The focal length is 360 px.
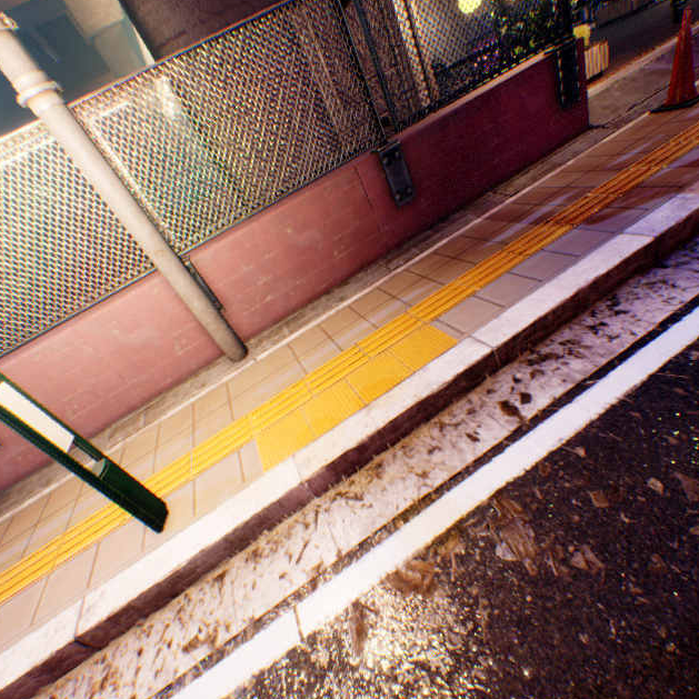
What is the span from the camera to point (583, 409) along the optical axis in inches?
73.2

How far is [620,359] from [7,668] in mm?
3679

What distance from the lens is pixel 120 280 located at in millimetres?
2971

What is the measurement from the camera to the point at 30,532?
2.76 meters

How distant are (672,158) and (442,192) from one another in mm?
1966

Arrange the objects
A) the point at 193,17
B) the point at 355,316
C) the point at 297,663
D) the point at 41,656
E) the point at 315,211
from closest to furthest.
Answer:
the point at 297,663 → the point at 41,656 → the point at 355,316 → the point at 315,211 → the point at 193,17

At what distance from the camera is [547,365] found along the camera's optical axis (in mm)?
2162

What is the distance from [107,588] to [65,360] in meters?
2.11

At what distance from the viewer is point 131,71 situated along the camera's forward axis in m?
17.6

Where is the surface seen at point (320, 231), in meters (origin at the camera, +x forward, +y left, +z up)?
(3.62, 0.30, 1.20)

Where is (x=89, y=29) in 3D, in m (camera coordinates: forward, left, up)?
(11.90, 8.75, 10.77)

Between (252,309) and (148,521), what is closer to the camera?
(148,521)

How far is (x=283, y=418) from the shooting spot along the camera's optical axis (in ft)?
8.28

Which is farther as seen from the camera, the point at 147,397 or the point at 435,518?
the point at 147,397

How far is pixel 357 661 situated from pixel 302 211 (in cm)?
335

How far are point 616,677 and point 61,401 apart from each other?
4187mm

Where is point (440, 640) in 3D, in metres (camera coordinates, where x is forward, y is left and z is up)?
(1.37, -0.35, -1.12)

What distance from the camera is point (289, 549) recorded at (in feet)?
6.34

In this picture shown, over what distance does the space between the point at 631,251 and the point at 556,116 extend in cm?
280

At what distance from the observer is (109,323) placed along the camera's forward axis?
3.22 meters

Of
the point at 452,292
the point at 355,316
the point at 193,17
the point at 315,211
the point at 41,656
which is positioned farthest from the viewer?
the point at 193,17

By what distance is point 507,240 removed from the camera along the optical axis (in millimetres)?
3173
